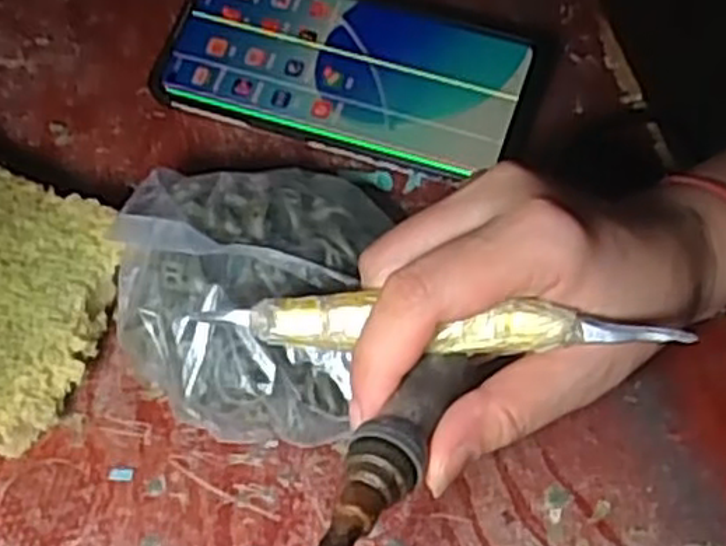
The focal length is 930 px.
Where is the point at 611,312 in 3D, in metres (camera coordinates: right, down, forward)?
(0.077, 0.012, 0.282)

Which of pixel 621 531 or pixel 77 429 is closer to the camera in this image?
pixel 621 531

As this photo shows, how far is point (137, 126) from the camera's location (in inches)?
16.75

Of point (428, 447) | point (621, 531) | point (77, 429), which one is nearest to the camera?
point (428, 447)

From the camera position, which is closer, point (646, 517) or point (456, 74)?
point (646, 517)

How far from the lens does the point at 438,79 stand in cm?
41.3

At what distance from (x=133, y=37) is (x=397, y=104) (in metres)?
0.134

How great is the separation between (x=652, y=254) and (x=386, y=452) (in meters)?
0.108

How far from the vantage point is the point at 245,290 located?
33.1 cm

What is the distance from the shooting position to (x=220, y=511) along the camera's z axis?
0.337 m

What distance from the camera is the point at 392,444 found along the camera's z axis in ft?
0.830

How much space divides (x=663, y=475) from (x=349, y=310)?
0.461 feet

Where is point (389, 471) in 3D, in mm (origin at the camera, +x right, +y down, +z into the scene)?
(7, 54, 250)

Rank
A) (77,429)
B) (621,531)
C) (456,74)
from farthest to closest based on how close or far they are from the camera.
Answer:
(456,74), (77,429), (621,531)

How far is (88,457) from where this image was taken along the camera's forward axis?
1.151ft

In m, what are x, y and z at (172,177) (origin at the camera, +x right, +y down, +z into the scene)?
(-0.071, -0.036, 0.359)

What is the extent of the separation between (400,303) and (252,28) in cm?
21.4

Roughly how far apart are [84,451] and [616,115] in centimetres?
26.5

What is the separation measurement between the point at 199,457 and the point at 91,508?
0.135 ft

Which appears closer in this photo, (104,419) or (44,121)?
(104,419)

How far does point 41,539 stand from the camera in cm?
33.7

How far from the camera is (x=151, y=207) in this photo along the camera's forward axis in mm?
349

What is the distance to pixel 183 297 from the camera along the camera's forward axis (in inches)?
12.94
